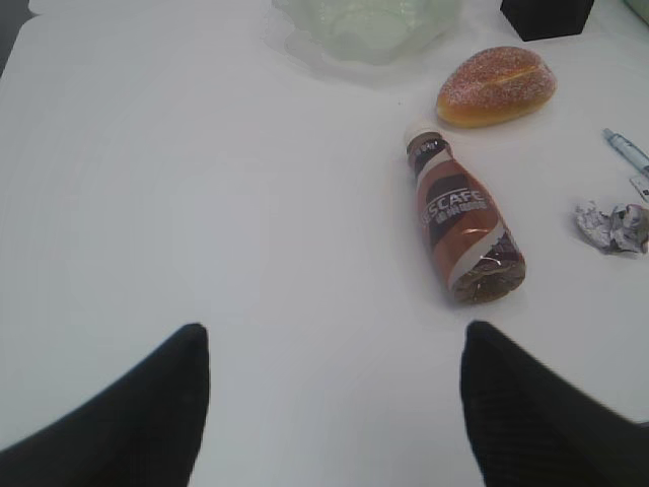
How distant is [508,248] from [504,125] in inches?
7.82

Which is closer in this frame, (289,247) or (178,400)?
(178,400)

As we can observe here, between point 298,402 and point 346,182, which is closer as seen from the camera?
point 298,402

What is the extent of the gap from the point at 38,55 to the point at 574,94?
0.600 metres

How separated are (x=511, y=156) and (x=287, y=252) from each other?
0.233 metres

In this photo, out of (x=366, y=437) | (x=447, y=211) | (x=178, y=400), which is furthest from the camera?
(x=447, y=211)

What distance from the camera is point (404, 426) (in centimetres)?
33.2

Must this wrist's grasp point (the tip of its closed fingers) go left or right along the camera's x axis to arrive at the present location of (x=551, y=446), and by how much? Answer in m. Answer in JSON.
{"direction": "right", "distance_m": 0.032}

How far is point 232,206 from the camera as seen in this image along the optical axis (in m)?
0.445

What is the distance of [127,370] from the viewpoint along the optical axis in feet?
1.171

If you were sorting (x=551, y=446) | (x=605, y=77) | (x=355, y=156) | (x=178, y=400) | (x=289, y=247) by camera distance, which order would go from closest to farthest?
(x=551, y=446), (x=178, y=400), (x=289, y=247), (x=355, y=156), (x=605, y=77)

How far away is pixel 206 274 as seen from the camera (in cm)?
40.3

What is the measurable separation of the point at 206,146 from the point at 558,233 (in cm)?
33.1

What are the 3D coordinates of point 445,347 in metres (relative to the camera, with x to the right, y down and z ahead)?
(0.087, 0.088, 0.364)

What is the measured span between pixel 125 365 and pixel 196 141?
229 millimetres

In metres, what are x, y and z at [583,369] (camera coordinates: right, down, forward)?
(0.181, 0.100, 0.354)

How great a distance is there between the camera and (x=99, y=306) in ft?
1.270

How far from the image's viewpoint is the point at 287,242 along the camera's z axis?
420mm

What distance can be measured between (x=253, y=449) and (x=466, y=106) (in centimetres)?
34.5

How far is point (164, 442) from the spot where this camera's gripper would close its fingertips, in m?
0.043

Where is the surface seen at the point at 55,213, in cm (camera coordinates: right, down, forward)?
(-23.8, -1.2, 44.3)

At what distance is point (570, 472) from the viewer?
0.229 feet

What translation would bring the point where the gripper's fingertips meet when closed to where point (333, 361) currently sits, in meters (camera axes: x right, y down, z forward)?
(0.003, 0.065, 0.238)

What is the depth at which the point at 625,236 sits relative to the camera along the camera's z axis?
1.305ft

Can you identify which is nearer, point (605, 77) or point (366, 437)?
point (366, 437)

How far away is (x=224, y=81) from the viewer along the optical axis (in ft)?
1.807

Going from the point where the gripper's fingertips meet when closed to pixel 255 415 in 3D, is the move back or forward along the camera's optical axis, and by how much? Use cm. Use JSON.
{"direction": "forward", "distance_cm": 21.7}
